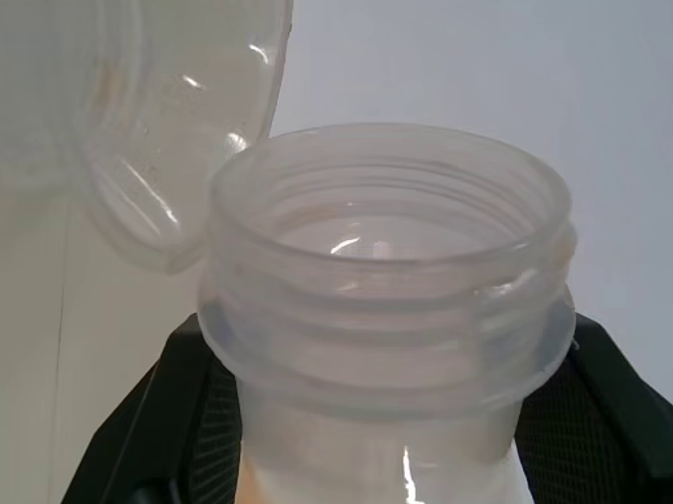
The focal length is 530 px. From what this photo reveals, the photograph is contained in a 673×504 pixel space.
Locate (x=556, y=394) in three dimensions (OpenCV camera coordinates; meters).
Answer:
(0.030, 0.020, 0.072)

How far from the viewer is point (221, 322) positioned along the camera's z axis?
0.240 ft

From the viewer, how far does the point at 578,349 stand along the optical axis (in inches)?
2.83

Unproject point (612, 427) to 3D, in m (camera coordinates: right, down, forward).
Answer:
(0.033, 0.021, 0.063)

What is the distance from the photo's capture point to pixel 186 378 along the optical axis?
0.216 ft

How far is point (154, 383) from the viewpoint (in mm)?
66

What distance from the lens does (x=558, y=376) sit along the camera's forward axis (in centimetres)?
7.2

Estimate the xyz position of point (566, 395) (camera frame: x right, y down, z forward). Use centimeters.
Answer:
(3.1, 1.9, 7.1)

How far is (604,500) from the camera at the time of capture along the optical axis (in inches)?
2.54

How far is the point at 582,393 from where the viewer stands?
68 millimetres

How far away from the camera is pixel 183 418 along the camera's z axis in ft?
0.201

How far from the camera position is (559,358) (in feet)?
0.237
